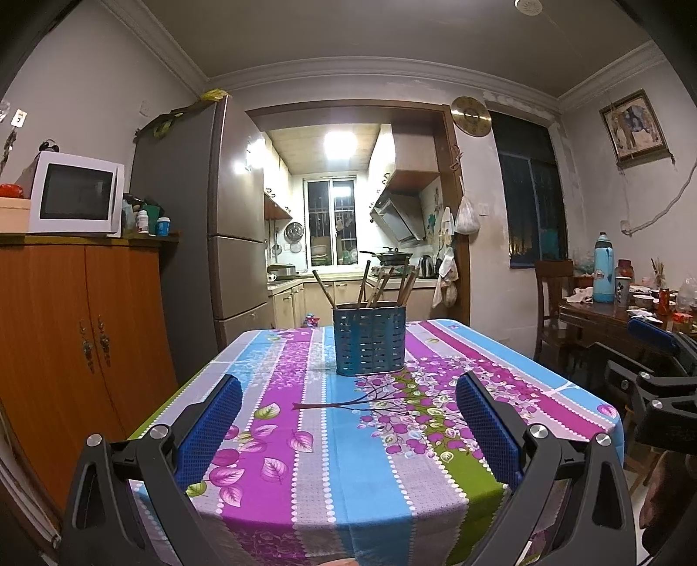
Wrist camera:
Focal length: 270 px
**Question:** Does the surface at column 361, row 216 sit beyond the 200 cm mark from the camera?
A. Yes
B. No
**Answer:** A

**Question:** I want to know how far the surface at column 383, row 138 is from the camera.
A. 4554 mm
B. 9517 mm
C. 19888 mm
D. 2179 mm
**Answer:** D

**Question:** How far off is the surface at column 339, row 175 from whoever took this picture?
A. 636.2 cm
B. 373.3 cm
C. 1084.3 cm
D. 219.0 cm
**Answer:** B

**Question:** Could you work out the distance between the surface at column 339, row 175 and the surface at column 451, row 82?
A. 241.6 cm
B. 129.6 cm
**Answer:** A

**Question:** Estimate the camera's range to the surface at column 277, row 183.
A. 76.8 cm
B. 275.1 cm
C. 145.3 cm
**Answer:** B

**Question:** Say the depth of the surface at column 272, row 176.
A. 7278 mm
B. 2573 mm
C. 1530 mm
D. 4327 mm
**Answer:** B

